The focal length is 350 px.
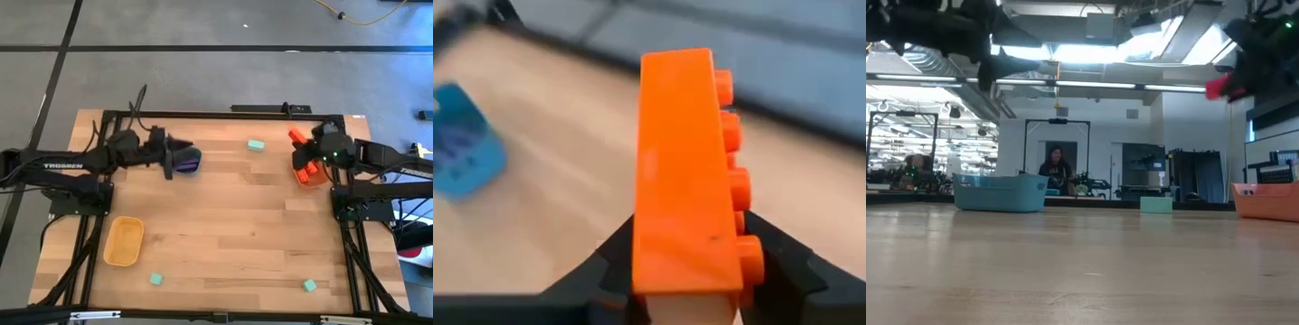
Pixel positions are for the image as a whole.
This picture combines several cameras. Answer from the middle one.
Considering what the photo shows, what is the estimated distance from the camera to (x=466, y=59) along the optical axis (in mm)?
611

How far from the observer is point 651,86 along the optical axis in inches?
3.94

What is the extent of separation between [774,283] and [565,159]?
0.385 metres

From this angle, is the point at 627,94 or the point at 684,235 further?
the point at 627,94

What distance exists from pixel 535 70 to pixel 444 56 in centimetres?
20.3

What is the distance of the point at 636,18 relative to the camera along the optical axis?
215.0 cm

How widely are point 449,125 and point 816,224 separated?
474mm

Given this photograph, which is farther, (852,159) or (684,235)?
(852,159)

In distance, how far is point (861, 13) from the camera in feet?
5.879

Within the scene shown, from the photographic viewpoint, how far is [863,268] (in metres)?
0.292

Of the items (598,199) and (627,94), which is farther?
(627,94)

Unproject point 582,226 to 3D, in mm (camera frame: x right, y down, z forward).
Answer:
(-69, 67, 371)

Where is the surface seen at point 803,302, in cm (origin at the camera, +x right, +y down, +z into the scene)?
(2.6, 2.4, 5.8)

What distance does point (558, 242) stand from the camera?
36.5 cm

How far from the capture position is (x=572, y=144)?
445 mm

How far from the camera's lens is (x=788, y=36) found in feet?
5.846

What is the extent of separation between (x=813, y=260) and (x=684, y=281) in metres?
0.027
